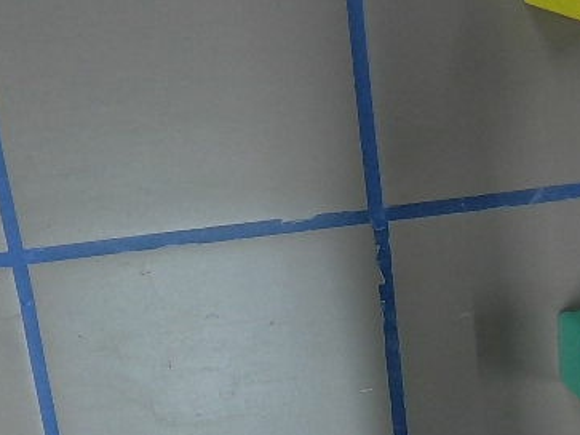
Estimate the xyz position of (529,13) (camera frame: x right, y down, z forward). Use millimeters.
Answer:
(149, -126, 471)

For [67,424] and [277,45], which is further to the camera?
[67,424]

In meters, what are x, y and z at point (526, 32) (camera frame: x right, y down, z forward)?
(0.148, -0.115, 0.472)

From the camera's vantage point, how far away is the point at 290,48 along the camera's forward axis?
0.476 metres

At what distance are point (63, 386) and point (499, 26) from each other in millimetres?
372

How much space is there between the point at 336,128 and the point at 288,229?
72 mm

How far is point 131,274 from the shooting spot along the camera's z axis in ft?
1.626

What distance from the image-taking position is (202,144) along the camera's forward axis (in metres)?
0.485

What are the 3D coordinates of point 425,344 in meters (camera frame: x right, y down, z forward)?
(0.092, 0.086, 0.497)

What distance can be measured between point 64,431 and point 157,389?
0.073 m

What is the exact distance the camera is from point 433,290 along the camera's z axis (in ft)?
1.617

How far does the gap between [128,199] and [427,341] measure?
0.221 meters

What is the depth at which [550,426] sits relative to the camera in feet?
1.648

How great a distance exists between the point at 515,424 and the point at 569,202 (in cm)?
15.7

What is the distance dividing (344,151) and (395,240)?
6.8 centimetres

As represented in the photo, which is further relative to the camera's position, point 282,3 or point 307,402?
point 307,402

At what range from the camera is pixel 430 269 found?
1.611 feet

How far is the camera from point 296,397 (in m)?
0.504

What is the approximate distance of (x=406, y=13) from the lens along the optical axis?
1.550ft

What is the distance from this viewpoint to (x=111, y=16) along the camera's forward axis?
18.75 inches
